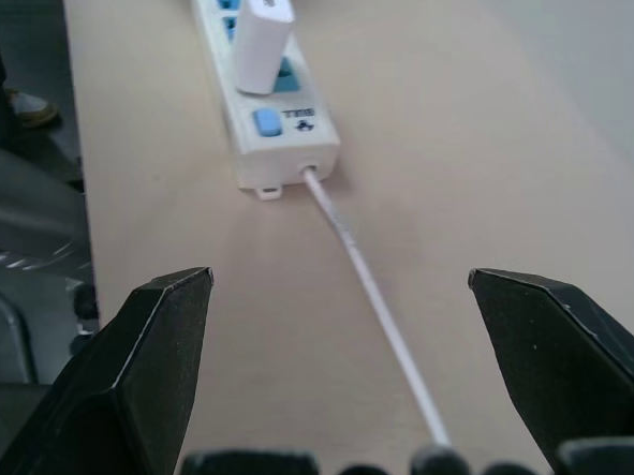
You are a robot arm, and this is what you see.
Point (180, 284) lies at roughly 8.0 cm from the camera.
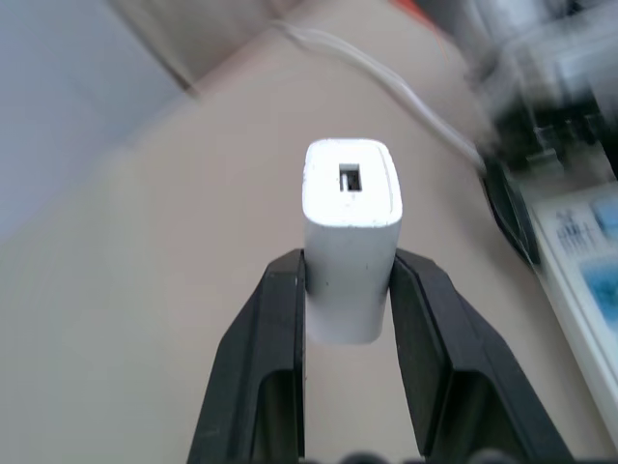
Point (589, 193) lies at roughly 21.4 cm from the camera.
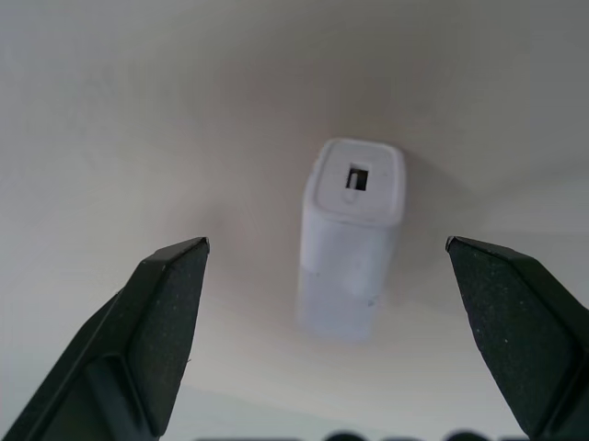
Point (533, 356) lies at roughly 6.9 cm from the camera.
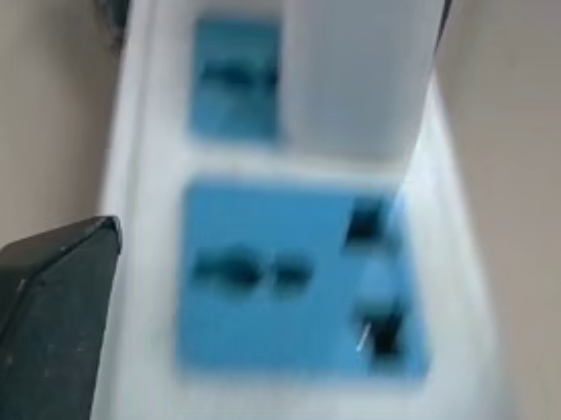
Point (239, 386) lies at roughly 10.1 cm from the camera.
